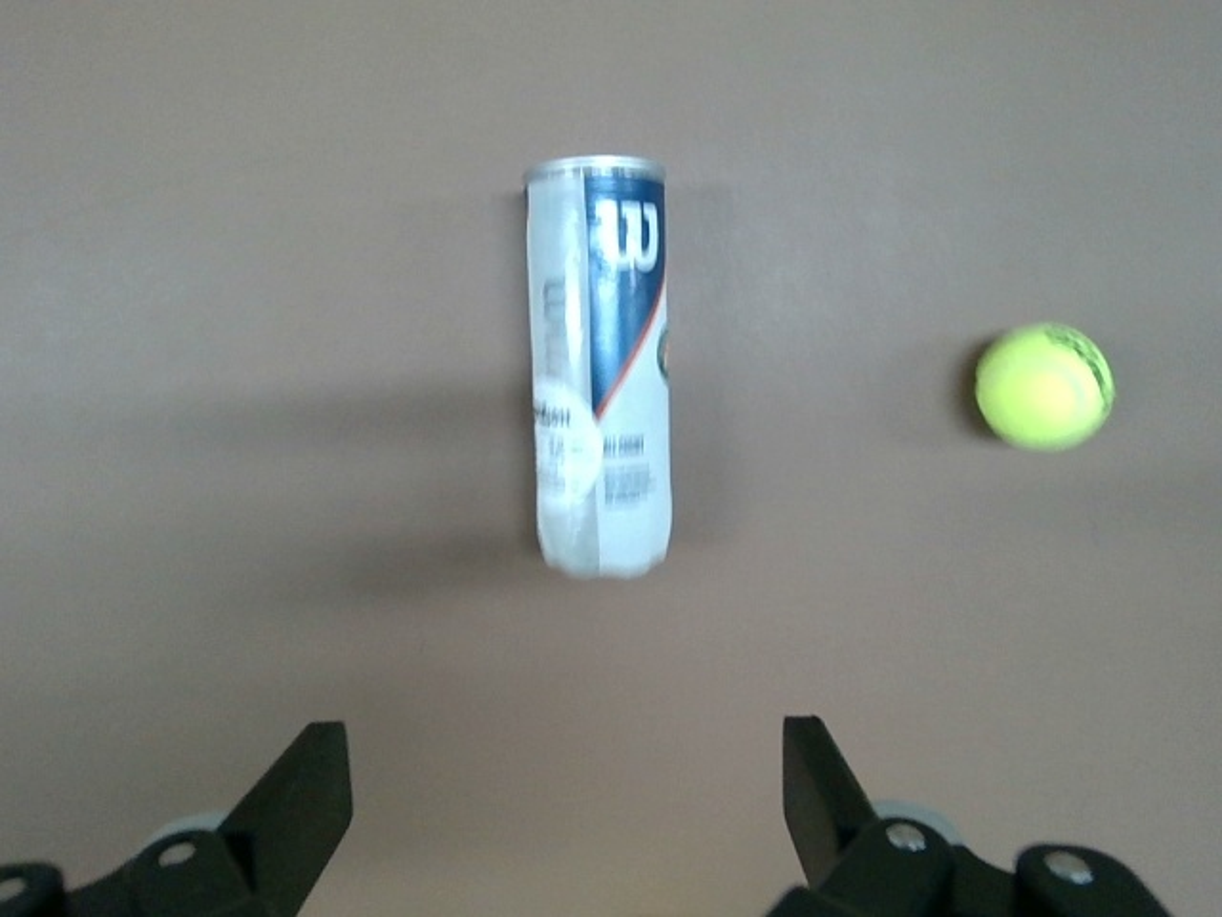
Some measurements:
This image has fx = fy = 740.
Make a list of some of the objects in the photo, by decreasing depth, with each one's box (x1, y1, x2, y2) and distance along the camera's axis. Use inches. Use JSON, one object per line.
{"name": "yellow tennis ball", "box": [976, 323, 1115, 451], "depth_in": 15.4}
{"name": "tennis ball can", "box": [525, 155, 672, 577], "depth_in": 14.0}

